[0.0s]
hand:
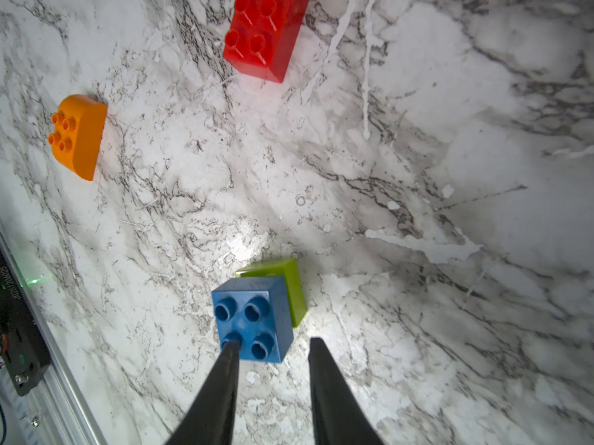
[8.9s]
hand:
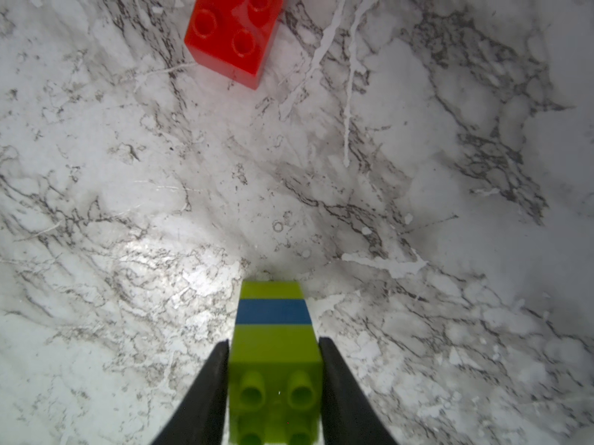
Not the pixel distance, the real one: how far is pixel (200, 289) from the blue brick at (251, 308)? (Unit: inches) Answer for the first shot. 3.1 inches
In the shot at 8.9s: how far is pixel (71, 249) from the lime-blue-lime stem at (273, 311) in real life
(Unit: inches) 4.4 inches
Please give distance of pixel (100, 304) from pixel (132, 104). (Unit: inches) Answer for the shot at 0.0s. 6.5 inches
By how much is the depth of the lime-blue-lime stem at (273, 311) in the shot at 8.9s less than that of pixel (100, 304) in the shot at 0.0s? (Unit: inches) 4.0 inches
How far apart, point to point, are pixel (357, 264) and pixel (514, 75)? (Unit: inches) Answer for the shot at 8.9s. 4.7 inches
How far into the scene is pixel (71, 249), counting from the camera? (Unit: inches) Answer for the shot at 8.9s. 4.8 inches
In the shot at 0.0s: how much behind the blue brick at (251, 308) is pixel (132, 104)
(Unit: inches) 2.8 inches
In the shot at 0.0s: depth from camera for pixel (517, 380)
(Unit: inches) 4.8 inches
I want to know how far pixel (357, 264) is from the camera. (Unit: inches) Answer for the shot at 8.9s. 5.7 inches
